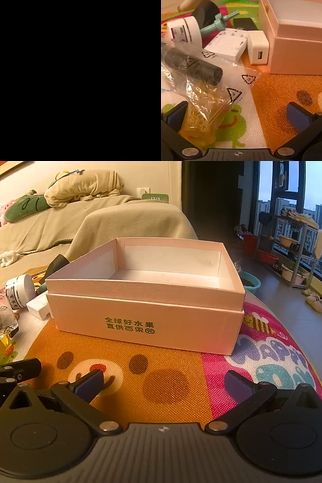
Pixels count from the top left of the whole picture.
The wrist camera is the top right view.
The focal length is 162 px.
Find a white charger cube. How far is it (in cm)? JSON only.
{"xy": [257, 50], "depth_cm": 20.0}
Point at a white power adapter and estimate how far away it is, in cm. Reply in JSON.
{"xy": [226, 44], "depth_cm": 22.3}
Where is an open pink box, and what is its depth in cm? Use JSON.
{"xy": [319, 50], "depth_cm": 17.3}
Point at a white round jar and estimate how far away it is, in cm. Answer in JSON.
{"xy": [185, 29], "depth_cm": 20.1}
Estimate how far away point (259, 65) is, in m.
0.215
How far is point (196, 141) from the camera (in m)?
0.114
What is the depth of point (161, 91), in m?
0.172
